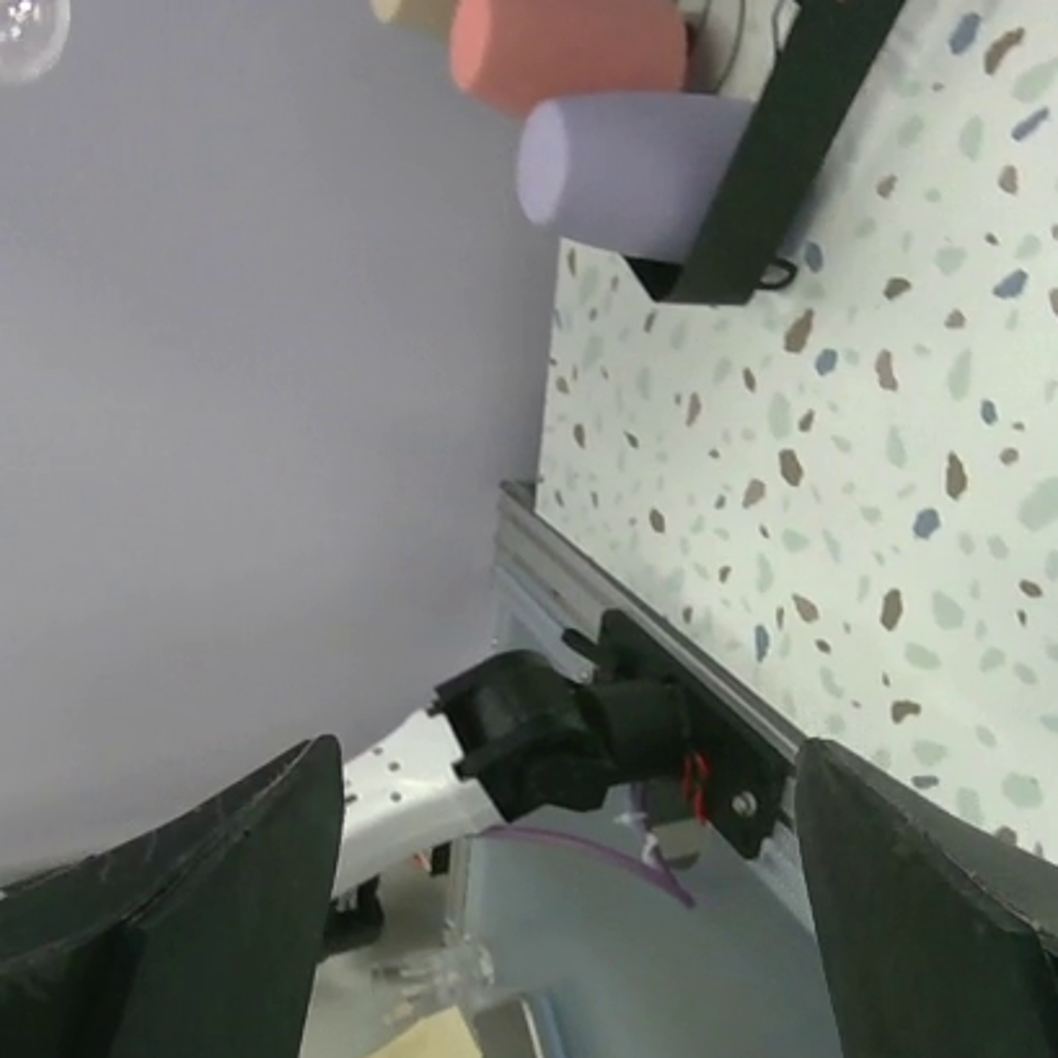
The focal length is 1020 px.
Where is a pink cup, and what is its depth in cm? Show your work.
Location: (523, 53)
Opposite edges: (451, 58), (686, 58)
Span in pixels = 686 − 451 = 235 px
Actual span ≈ 12.0 cm
Depth = focal length × actual span ÷ span in pixels = 1020 × 12.0 ÷ 235 = 52.1 cm
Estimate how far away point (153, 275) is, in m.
0.657
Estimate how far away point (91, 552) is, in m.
0.718
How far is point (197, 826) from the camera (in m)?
0.105
